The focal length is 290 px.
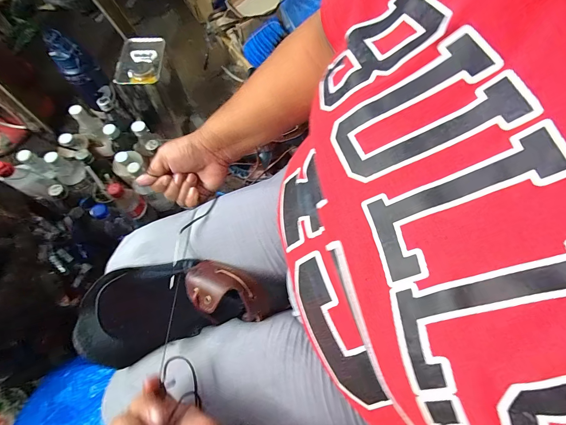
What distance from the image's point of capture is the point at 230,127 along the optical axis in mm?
362

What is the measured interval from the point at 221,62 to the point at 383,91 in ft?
3.218

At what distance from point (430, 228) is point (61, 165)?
84.2cm

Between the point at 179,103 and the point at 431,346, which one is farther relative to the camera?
the point at 179,103

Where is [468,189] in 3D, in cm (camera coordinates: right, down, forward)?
(8.3, -1.0, 13.2)

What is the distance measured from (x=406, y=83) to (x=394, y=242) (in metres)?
0.081

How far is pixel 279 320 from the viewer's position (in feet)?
1.087

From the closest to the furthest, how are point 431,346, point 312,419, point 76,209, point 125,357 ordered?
point 431,346 < point 312,419 < point 125,357 < point 76,209

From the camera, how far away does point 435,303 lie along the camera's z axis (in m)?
0.130

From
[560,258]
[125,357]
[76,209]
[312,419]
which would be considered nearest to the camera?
[560,258]

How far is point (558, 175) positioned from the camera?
11.0 cm

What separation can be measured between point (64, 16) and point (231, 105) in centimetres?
129.1

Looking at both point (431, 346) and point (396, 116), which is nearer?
point (431, 346)

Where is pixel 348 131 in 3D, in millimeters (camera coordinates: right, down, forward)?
(37, -46, 167)

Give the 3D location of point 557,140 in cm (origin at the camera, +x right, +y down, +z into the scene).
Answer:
(10.4, -2.7, 11.1)

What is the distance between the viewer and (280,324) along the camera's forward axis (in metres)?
0.322

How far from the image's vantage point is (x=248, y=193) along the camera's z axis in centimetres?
37.5

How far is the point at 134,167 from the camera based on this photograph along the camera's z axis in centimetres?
67.1

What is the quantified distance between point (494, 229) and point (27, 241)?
2.152 ft

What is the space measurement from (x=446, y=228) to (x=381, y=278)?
0.040 metres

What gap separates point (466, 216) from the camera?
0.131m

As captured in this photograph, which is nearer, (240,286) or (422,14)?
(422,14)

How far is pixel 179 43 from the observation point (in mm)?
1079
